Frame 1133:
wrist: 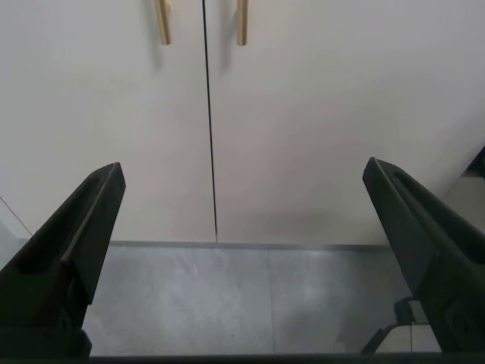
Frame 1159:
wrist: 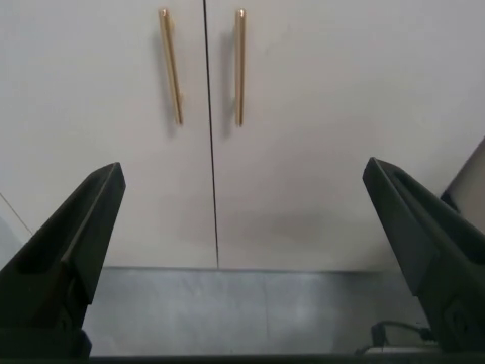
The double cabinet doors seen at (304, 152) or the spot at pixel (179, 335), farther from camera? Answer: the spot at pixel (179, 335)
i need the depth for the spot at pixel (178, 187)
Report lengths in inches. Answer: approx. 21.0 inches
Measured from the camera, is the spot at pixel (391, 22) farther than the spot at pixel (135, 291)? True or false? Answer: false
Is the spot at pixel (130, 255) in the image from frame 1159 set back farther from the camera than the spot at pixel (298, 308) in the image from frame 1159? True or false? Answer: false
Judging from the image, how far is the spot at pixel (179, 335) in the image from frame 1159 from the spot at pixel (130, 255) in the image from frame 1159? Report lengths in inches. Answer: approx. 9.2 inches
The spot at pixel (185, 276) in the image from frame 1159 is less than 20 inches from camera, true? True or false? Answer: false
